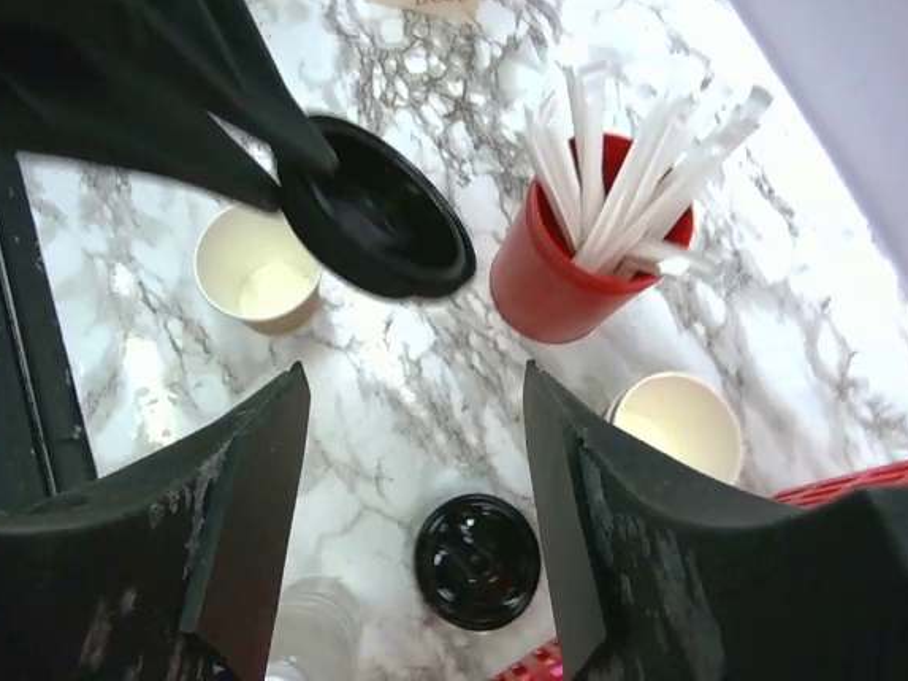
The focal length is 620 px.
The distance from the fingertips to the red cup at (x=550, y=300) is 29.9 centimetres.
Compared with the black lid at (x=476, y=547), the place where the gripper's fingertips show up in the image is higher.
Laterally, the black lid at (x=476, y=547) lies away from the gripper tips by 3.2 centimetres to the right.
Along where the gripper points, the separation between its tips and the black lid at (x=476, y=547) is 7.0 centimetres.
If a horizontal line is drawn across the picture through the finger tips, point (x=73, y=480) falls below it.
